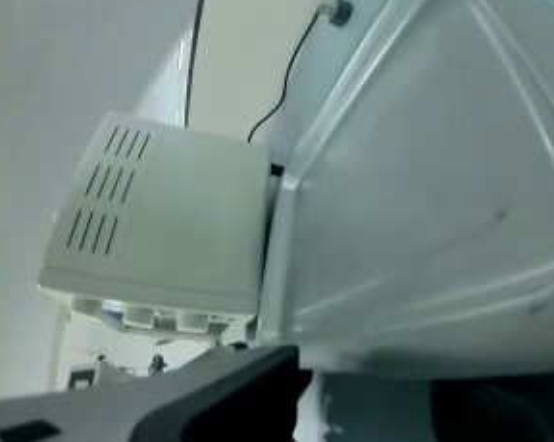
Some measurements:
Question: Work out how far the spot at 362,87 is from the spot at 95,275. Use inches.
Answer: Around 12.9 inches

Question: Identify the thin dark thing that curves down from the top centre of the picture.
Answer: It is a black power cable.

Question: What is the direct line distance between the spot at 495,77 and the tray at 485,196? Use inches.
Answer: Around 2.0 inches

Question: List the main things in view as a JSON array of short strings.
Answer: ["white boxy appliance", "black cable", "large white plastic tray-like object", "wall", "part of a gripper"]

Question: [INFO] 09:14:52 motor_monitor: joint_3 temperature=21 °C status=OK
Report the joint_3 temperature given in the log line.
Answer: 21 °C

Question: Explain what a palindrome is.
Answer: A palindrome is a word or phrase that reads the same forwards and backwards, such as "level".

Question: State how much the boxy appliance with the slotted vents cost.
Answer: Can't tell from the photo.

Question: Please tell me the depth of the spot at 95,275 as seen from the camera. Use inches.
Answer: Around 12.2 inches

